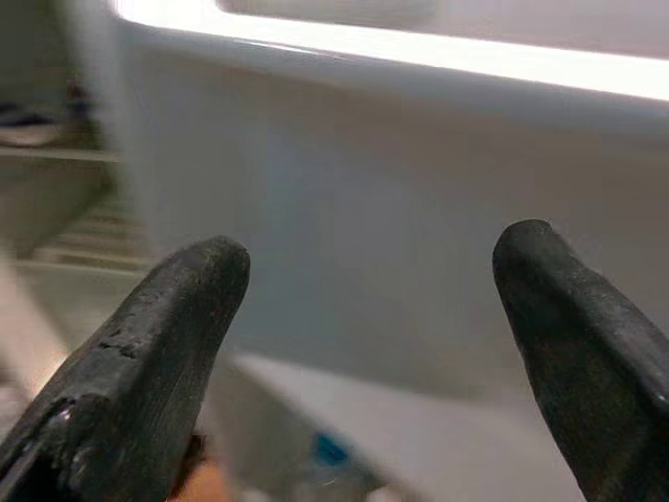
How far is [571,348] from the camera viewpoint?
0.070 m

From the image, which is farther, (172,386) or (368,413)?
(368,413)

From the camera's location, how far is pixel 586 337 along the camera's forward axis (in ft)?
0.217

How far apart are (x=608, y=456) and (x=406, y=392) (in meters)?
0.195

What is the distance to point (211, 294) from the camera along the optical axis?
3.24 inches

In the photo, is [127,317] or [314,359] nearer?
[127,317]

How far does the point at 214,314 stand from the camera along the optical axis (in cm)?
8.5

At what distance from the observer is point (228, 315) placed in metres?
0.095

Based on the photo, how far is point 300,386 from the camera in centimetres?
26.3

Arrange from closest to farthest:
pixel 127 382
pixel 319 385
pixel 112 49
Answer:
pixel 127 382 → pixel 112 49 → pixel 319 385

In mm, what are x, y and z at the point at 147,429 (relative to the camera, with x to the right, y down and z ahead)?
(-27, 27, 60)

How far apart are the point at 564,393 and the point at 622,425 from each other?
13 millimetres

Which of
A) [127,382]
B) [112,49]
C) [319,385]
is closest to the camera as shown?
[127,382]

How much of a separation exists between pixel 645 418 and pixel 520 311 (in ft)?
0.112

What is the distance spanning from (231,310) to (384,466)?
0.557 ft

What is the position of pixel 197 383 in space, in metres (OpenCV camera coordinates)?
(-0.025, 0.026, 0.078)

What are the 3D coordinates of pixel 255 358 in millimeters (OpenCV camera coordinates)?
(-52, 75, 280)

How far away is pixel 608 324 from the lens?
0.064 metres

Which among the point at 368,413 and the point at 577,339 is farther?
the point at 368,413

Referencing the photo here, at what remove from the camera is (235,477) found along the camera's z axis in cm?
42.9

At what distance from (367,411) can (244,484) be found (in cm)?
26.7

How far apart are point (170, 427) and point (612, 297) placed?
0.074m

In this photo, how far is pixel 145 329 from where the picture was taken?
6.1cm
